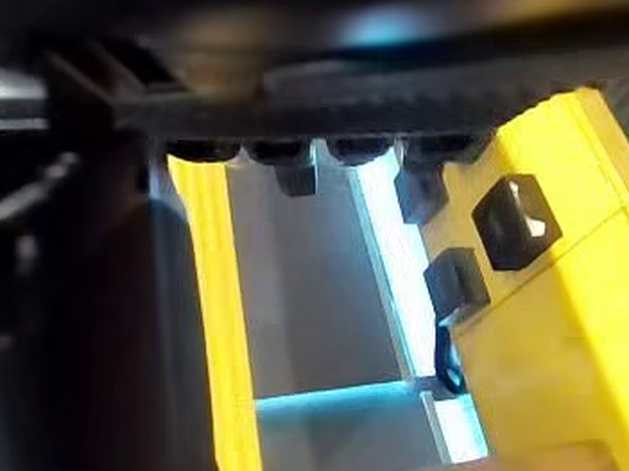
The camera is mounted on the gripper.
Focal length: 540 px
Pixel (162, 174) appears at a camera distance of 7.1 centimetres.
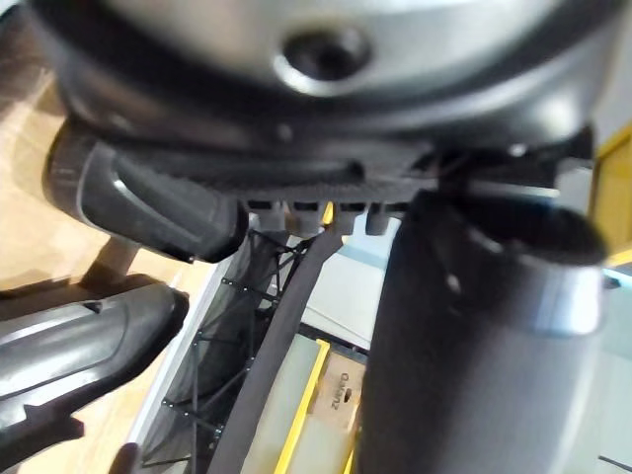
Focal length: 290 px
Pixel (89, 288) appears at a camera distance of 32.7 centimetres.
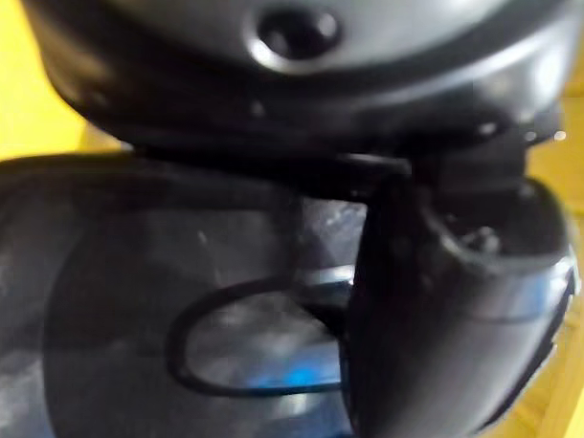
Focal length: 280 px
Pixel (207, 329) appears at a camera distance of 7.7 centimetres.
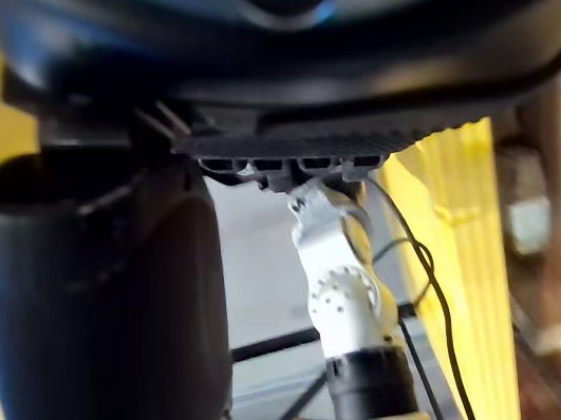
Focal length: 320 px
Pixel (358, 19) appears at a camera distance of 4.6 centimetres.
